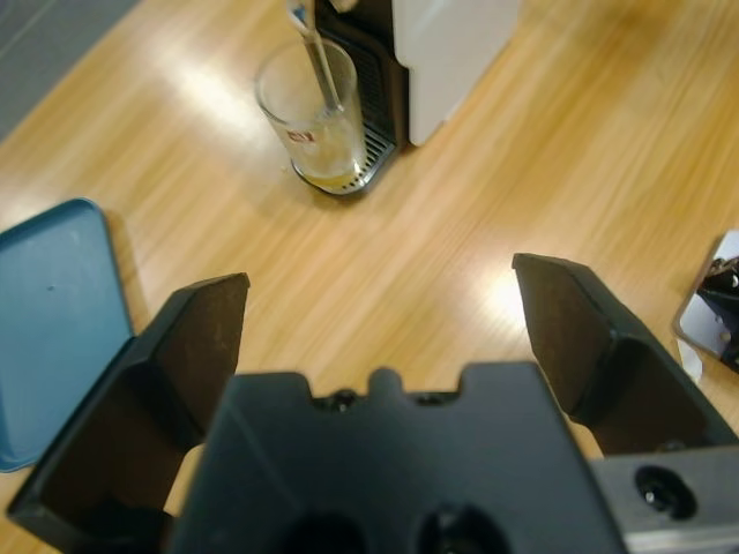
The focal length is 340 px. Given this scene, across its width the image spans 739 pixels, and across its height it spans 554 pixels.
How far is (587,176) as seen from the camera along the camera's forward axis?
32.4 cm

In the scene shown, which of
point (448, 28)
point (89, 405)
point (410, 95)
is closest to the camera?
point (89, 405)

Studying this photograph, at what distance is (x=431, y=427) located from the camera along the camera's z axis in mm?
50

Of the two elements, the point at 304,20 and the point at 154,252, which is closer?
the point at 304,20

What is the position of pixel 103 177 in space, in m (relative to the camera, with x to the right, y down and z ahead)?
(-0.296, -0.132, 0.366)

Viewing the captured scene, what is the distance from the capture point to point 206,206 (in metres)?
0.348

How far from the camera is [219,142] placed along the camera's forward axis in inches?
14.31

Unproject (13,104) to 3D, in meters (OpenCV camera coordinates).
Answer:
(-1.583, -0.848, 1.403)

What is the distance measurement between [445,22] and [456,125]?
11.6 centimetres

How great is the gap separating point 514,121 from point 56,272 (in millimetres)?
488

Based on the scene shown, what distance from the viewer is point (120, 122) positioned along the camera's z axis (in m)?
0.380

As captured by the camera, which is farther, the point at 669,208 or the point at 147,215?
the point at 147,215

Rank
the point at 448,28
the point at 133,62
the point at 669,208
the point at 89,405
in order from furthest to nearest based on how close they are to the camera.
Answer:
the point at 133,62
the point at 669,208
the point at 448,28
the point at 89,405

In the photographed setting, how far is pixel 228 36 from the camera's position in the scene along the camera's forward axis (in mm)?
395

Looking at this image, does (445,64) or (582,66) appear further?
(582,66)

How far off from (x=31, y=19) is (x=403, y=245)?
8.105 ft

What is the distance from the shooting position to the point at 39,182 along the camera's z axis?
0.372m

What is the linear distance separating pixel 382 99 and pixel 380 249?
12.3 cm

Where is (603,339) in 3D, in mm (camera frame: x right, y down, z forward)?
(49, 9, 74)

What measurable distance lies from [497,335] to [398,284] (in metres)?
0.097

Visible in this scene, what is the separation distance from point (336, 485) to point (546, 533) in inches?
1.00

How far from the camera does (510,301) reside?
0.304 meters

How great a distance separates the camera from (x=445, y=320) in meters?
0.305
